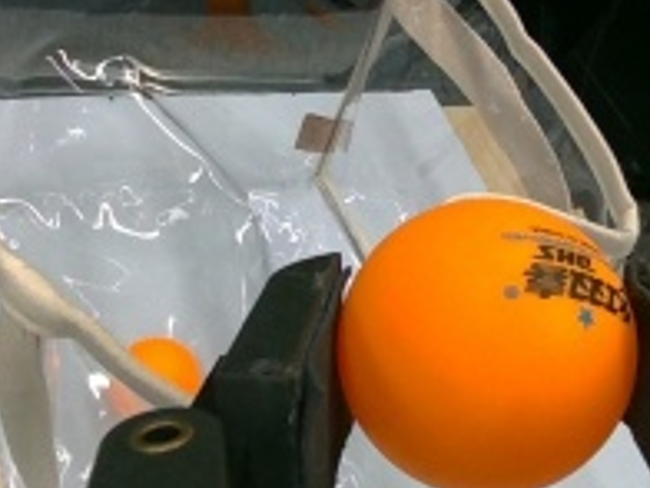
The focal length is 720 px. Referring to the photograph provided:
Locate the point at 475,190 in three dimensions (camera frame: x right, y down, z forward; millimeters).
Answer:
(112, -39, 522)

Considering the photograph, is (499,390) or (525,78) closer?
(499,390)

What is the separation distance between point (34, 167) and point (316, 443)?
381 millimetres

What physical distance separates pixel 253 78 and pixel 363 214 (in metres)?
0.108

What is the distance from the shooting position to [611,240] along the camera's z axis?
0.731 feet

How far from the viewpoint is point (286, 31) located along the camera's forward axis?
0.413 metres

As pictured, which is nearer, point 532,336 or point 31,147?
point 532,336

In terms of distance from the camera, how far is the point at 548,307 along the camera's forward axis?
0.264ft

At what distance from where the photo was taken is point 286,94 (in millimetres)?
469

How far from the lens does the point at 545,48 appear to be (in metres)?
1.478

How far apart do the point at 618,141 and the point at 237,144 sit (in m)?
1.331

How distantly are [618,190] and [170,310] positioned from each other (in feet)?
0.806

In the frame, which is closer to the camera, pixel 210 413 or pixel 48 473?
pixel 210 413

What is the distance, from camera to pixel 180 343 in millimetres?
384

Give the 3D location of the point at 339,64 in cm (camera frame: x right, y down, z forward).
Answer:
(1.1, -10.8, 44.1)

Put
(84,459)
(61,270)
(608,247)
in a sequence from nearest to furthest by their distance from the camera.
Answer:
(608,247), (84,459), (61,270)

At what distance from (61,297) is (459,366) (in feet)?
0.317

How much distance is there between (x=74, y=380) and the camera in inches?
14.12

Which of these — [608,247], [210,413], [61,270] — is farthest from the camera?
[61,270]

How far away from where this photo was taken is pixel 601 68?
1.458m

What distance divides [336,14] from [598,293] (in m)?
0.345

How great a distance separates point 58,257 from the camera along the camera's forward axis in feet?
1.297

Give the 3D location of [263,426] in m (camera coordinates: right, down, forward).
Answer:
(-0.006, 0.018, 0.073)
